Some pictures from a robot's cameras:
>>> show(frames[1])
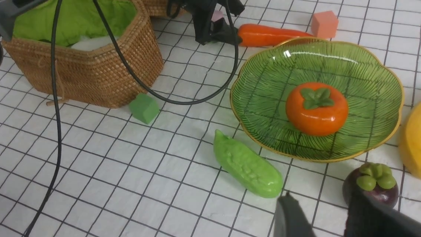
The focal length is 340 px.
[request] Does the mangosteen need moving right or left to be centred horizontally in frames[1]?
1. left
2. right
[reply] 1.
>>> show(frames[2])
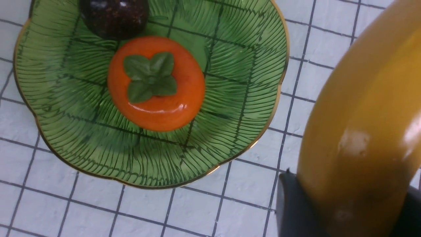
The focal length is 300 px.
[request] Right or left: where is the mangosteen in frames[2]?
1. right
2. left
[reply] 2.
